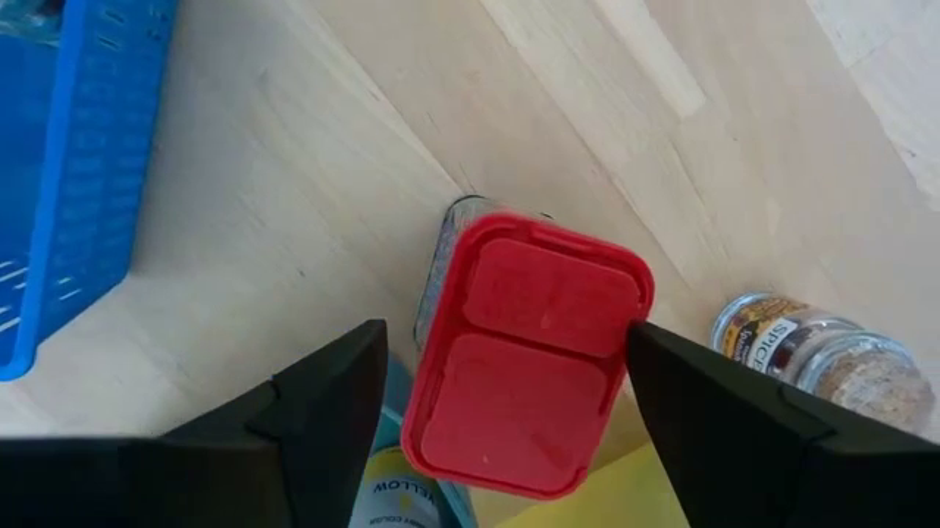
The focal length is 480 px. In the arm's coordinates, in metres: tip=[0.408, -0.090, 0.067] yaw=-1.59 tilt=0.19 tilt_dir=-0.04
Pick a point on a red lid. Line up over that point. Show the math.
Red lid: at (547, 294)
Where the gripper would land: (514, 344)
Offset right in the image ≈ 0.007 m
Offset up in the image ≈ 0.012 m
Image right, in the arm's axes = (cos(yaw), sin(yaw)) = (cos(-1.59), sin(-1.59)) = (-0.019, -1.000)
Image up, in the arm's axes = (-sin(yaw), cos(yaw)) = (1.000, -0.019)
Move = offset right × image right + offset up × image up = 0.007 × (-0.019, -1.000) + 0.012 × (1.000, -0.019) = (0.012, -0.007) m
New position = tip + move = (0.408, -0.090) + (0.012, -0.007) = (0.420, -0.097) m
Distance to move = √(0.012² + (-0.007)²) = 0.014 m
Lined up to begin with (within 0.02 m)? 0.014 < 0.02, so yes
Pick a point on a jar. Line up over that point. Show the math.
Jar: at (782, 336)
Where the gripper would land: (514, 344)
Offset right in the image ≈ 0.096 m
Offset up in the image ≈ -0.014 m
Image right, in the arm's axes = (cos(yaw), sin(yaw)) = (cos(-1.59), sin(-1.59)) = (-0.019, -1.000)
Image up, in the arm's axes = (-sin(yaw), cos(yaw)) = (1.000, -0.019)
Move = offset right × image right + offset up × image up = 0.096 × (-0.019, -1.000) + (-0.014) × (1.000, -0.019) = (-0.016, -0.096) m
New position = tip + move = (0.408, -0.090) + (-0.016, -0.096) = (0.392, -0.186) m
Distance to move = √((-0.016)² + (-0.096)²) = 0.097 m
Lined up to begin with (within 0.02 m)? 0.097 ≥ 0.02, so no
